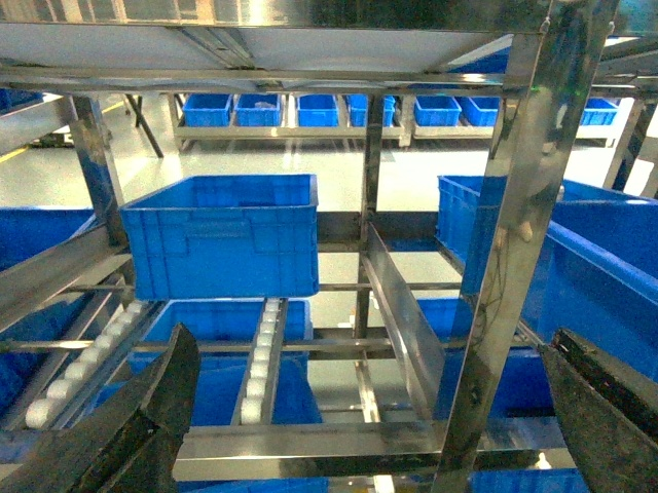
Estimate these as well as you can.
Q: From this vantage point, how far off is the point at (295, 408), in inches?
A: It's roughly 33.0 in from the lens.
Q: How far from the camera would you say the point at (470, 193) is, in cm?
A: Estimated at 88.5 cm.
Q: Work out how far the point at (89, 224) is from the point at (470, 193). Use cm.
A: About 92.0 cm, straight-line.
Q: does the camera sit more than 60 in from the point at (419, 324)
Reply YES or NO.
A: NO
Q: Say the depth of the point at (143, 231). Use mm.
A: It's roughly 658 mm from the lens.
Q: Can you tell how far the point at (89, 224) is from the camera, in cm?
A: 103.8 cm.
